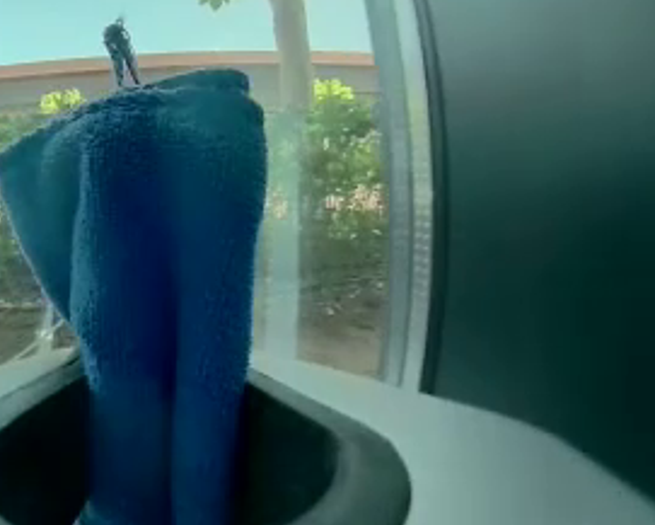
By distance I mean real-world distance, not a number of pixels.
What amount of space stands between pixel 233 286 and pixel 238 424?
0.107 ft

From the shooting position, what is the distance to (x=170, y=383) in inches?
3.01

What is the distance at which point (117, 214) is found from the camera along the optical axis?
6.7cm

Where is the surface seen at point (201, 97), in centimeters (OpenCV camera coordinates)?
(-2.6, -3.6, 7.2)

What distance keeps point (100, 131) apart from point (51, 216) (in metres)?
0.028

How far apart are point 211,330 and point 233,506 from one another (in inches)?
1.91

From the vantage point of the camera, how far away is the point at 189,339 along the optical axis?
0.075 m

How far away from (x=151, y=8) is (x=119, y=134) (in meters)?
0.145

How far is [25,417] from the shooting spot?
0.182 ft

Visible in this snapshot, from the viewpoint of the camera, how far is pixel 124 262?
2.71 inches

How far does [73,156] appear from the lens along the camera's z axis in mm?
67

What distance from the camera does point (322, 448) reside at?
74mm

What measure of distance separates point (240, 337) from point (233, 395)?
0.013 m

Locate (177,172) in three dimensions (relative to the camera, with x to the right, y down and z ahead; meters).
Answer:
(-0.030, -0.018, 0.070)

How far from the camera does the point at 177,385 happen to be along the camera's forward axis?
0.076m

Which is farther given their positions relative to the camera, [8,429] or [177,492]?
[177,492]

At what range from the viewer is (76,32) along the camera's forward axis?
0.135 metres

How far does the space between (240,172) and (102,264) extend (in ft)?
0.119

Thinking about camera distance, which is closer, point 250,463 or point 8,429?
point 8,429

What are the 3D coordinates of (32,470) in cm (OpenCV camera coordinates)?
(-5.6, 5.0, 5.9)
